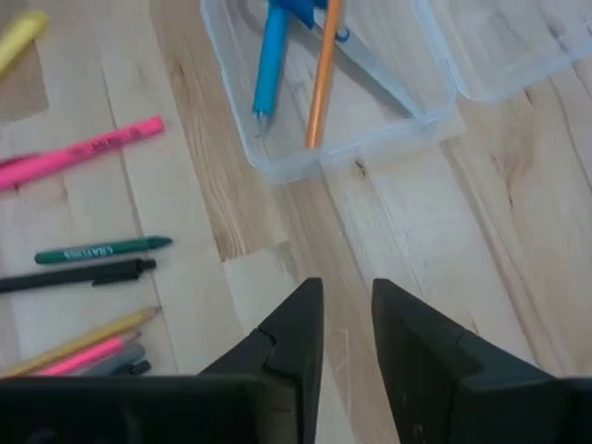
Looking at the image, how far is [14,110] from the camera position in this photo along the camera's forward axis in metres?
0.292

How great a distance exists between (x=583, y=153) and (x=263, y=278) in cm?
21.4

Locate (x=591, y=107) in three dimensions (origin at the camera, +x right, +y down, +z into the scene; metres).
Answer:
(0.188, -0.073, 0.248)

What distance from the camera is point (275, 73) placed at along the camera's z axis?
0.866 ft

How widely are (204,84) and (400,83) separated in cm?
13.4

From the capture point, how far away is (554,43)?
259 millimetres

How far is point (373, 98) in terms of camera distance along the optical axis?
265 mm

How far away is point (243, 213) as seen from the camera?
0.258 m

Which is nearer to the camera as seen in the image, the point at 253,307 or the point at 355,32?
the point at 253,307

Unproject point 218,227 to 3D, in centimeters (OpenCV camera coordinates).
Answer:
(-4.9, 0.4, 25.8)

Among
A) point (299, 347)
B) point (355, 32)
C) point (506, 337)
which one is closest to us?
point (299, 347)

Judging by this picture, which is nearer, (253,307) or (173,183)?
(253,307)

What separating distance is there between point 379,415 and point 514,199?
153 millimetres

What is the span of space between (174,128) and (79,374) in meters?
0.166

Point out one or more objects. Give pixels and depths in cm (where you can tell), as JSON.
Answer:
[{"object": "orange pencil", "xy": [323, 74], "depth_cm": 26.4}, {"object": "pink marker", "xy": [69, 157], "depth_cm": 27.2}, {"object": "clear box", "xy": [333, 111]}, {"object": "blue pen", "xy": [271, 56], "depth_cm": 26.5}]

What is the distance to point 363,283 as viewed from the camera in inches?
9.50

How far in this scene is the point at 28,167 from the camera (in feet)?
0.890

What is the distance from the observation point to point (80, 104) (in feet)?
0.942
